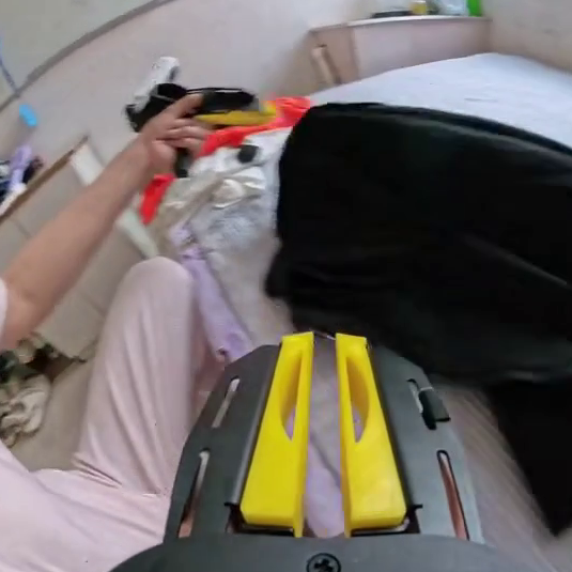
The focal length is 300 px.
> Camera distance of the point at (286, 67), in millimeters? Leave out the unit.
1341
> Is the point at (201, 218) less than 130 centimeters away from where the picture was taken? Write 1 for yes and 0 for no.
1
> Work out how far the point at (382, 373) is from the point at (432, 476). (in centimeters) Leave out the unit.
3.7
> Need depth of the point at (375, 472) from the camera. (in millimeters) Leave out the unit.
59
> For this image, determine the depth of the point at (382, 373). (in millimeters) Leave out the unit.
88
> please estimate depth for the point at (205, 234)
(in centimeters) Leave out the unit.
56.4
